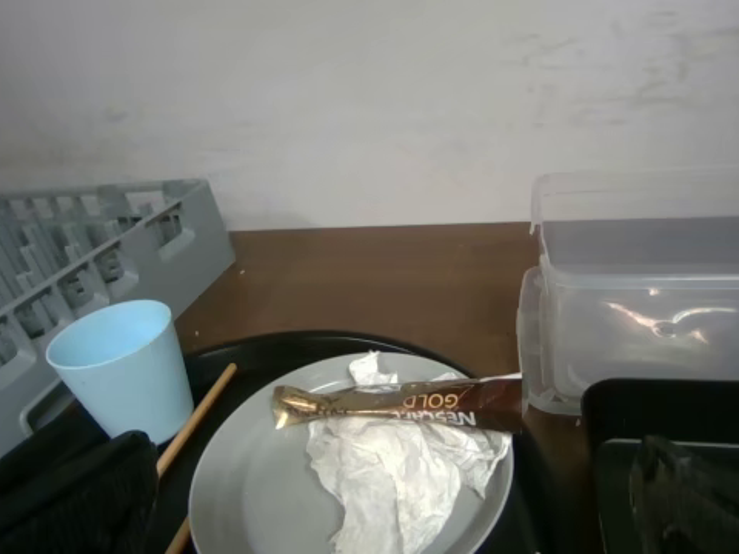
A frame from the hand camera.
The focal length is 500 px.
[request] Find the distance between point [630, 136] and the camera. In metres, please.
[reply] From the lens, point [630, 136] is about 0.524 metres away.
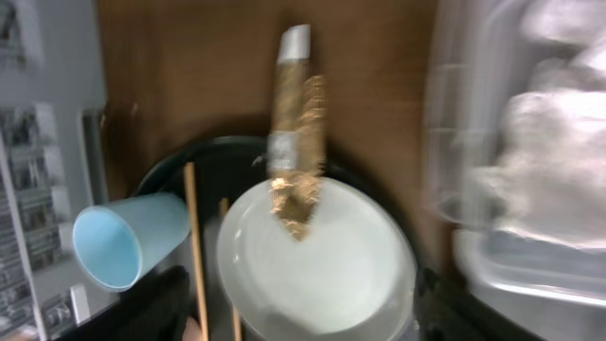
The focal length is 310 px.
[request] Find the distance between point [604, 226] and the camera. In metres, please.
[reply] From the lens, point [604, 226] is about 0.183 metres away.
